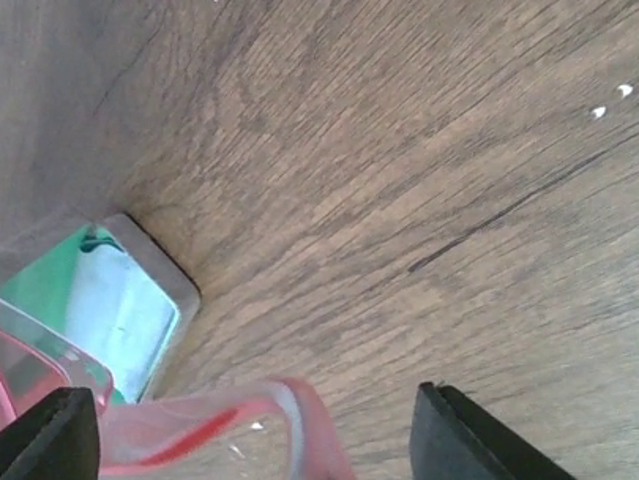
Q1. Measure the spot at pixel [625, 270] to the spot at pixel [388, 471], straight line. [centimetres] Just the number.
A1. 14.7

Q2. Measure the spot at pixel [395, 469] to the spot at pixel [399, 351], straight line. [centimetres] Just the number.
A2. 6.6

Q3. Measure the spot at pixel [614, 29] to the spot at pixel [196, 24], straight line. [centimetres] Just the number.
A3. 14.0

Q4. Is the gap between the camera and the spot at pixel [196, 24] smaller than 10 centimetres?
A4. nope

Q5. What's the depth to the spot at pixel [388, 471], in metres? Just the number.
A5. 0.278

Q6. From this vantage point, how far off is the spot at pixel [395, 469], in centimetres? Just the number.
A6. 27.5

